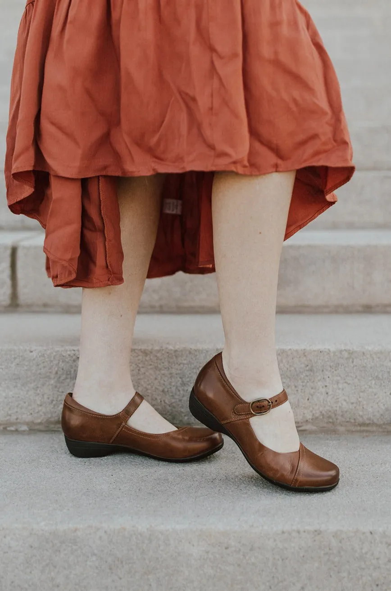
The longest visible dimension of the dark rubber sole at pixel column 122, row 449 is 0.2 metres.
